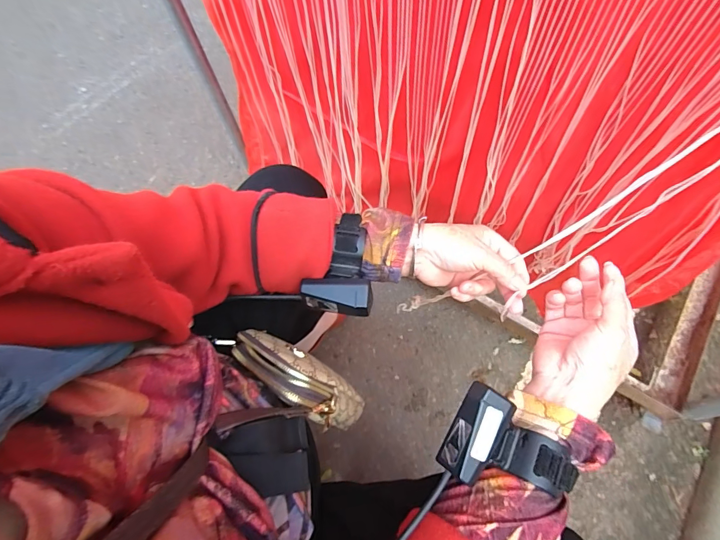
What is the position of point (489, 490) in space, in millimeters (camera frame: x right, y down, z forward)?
(95, 161, 286)

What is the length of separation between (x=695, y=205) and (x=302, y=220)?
0.350m

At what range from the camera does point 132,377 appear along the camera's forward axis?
23.7 cm

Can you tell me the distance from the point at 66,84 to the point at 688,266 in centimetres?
161.2

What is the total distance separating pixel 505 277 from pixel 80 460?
1.127 feet

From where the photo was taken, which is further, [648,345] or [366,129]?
[648,345]

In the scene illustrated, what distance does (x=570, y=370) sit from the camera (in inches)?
12.57

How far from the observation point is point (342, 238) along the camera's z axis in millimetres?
382

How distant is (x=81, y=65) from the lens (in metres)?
1.277

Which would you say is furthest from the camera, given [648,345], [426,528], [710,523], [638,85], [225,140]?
[225,140]

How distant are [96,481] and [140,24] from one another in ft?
5.258

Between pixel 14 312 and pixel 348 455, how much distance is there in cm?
65.1

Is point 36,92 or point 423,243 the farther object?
point 36,92

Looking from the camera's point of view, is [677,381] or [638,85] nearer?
[638,85]

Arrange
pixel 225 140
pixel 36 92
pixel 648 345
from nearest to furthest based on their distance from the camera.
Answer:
pixel 648 345 < pixel 225 140 < pixel 36 92

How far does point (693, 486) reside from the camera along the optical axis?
0.648m

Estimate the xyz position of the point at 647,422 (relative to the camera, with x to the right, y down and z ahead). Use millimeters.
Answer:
(493, 260, 670)

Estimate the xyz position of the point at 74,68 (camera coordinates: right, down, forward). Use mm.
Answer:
(-918, -648, 1257)

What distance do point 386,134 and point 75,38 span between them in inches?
54.75

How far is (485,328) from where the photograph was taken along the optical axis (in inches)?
31.89

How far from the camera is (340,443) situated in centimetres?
73.6

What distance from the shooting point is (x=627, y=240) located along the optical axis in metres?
0.406

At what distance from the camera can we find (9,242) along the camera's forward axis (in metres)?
0.169
